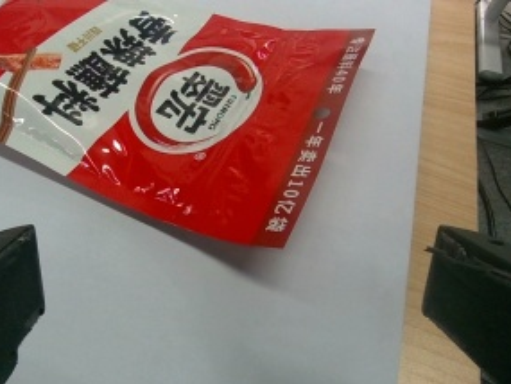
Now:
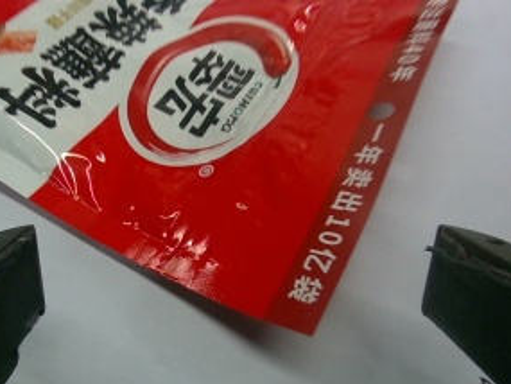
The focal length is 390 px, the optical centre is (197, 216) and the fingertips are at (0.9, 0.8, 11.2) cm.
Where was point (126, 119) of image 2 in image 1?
[135, 120]
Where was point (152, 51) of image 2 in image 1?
[150, 71]
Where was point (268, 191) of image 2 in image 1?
[245, 167]
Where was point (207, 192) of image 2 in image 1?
[201, 171]
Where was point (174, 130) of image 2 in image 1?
[173, 128]
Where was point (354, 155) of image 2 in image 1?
[304, 142]
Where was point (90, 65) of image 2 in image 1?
[103, 80]
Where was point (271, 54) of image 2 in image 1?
[242, 75]
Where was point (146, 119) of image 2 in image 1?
[150, 120]
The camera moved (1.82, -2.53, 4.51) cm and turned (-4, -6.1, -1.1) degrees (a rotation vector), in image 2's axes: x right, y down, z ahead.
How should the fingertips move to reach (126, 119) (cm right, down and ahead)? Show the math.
In image 1: (135, 120)
Lens distortion: small
With the camera's turn undone = (135, 120) rotated by (4, 6.1, 1.1) degrees = (178, 91)
Parallax in x = 178 - 126 = 52 px
Pixels from centre = 178 - 197 = -19 px
Depth = (focal length × move right - pixels from centre × move ahead) / parallax = (390 × 1.82 - (-19) × 4.51) / 52 = (709.8 - (-85.69)) / 52 = 795.49 / 52 = 15.3 cm
Right of the camera = (x - centre x) × depth / focal length = (126 - 197) × 15.3 / 390 = -2.8 cm
Down from the camera = (y - centre y) × depth / focal length = (119 - 216) × 15.3 / 390 = -3.8 cm
From the fingertips = (right, down, depth) - fingertips = (-2.8, -3.8, 15.3) - (0.9, 0.8, 11.2) = (-3.7, -4.6, 4.1) cm
Is that point where the fingertips would close? no
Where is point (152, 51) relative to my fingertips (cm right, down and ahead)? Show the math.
In image 1: (150, 71)
Lens distortion: small
With the camera's turn undone = (150, 71) rotated by (4, 6.1, 1.1) degrees = (194, 40)
Parallax in x = 194 - 152 = 42 px
Pixels from centre = 194 - 197 = -3 px
Depth = (focal length × move right - pixels from centre × move ahead) / parallax = (390 × 1.82 - (-3) × 4.51) / 42 = (709.8 - (-13.53)) / 42 = 723.33 / 42 = 17.2 cm
Right of the camera = (x - centre x) × depth / focal length = (152 - 197) × 17.2 / 390 = -2.0 cm
Down from the camera = (y - centre y) × depth / focal length = (51 - 216) × 17.2 / 390 = -7.3 cm
From the fingertips = (right, down, depth) - fingertips = (-2.0, -7.3, 17.2) - (0.9, 0.8, 11.2) = (-2.9, -8.1, 6.0) cm
Is that point where the fingertips would close? no
